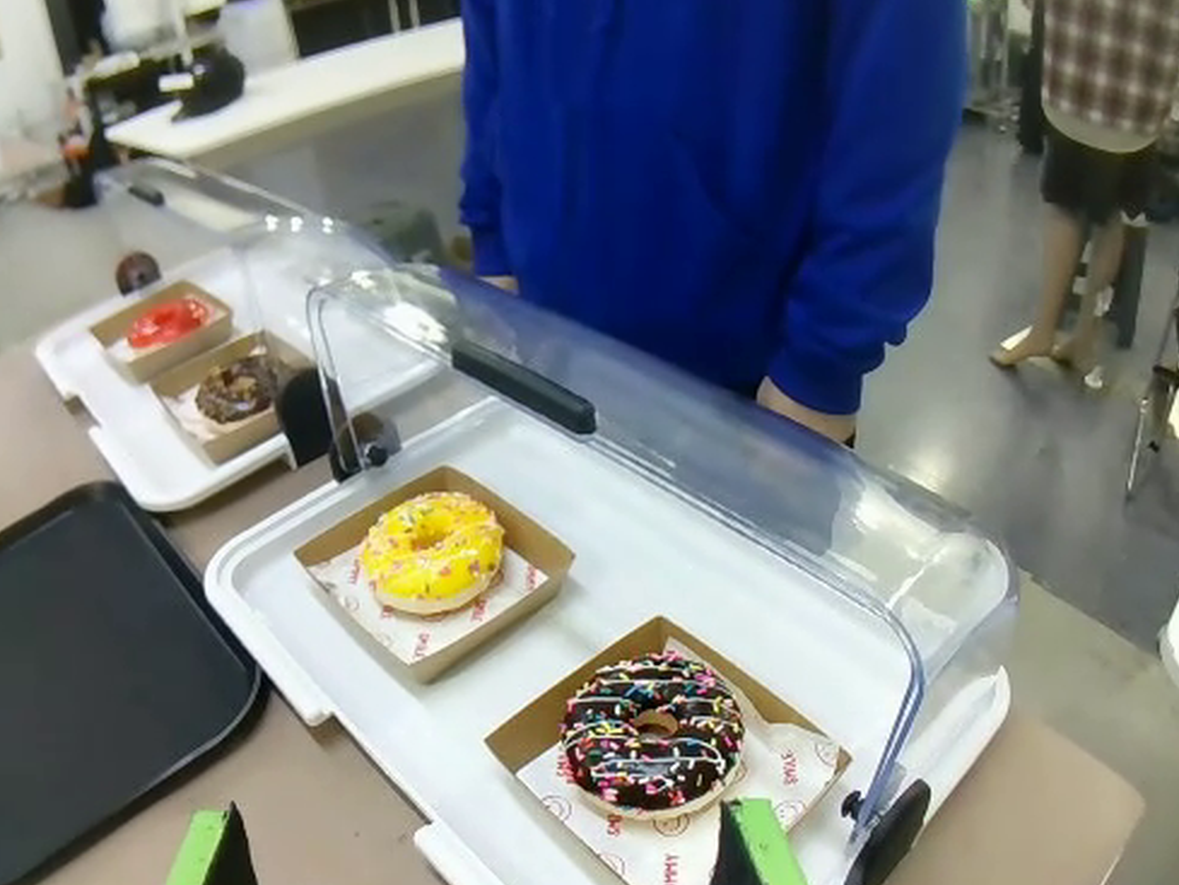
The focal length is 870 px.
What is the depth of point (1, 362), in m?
0.927
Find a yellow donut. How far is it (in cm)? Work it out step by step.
Pixel: (432, 553)
Edges: (369, 582), (497, 525)
Size in the image = √((497 − 369)² + (582 − 525)²) = 140 px
Physical size ≈ 8.9 cm
Distance from the camera = focal length × physical size ÷ size in the image = 870 × 8.9 ÷ 140 = 55.3 cm
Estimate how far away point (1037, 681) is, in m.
1.392
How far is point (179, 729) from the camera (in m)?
0.505
